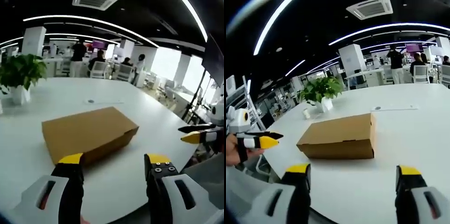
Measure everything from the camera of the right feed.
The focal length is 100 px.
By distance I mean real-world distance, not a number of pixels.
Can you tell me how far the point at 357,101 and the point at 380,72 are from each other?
281.9 centimetres

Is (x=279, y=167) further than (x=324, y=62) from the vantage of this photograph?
No

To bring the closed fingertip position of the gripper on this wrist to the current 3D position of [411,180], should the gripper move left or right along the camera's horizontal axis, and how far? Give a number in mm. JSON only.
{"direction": "right", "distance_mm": 28}

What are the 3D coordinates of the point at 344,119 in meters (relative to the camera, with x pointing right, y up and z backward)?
(0.026, -0.030, -0.402)

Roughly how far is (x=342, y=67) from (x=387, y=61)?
286.5 cm

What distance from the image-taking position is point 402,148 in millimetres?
263

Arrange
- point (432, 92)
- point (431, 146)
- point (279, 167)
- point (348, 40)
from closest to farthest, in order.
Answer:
1. point (431, 146)
2. point (279, 167)
3. point (432, 92)
4. point (348, 40)

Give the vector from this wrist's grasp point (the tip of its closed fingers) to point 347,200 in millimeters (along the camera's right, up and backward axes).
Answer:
(-16, -166, -62)

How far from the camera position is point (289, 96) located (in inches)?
215.88

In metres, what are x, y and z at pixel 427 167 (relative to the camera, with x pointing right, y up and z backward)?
(0.244, -0.152, -0.155)

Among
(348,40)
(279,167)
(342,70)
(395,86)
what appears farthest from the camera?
(342,70)

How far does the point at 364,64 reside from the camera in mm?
5154

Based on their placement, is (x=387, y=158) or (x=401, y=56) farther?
(x=401, y=56)

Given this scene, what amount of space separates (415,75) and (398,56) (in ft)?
2.234

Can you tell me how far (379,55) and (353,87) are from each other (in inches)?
134.35

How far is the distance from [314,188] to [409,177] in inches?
12.14

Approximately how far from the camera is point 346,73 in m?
5.444

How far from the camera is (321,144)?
31.2 cm

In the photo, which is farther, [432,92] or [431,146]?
[432,92]

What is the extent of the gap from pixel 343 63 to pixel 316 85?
17.302 ft

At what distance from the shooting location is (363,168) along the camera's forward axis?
0.856ft

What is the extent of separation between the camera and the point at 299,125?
0.806 m

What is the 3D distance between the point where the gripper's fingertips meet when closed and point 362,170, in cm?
18.2

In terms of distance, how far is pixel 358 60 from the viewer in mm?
4832

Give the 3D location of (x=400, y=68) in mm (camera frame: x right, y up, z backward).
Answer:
(1630, 1233, -2108)

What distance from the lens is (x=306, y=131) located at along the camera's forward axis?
431mm

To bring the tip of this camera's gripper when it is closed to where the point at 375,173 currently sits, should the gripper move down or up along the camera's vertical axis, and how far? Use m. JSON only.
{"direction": "down", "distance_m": 0.112}
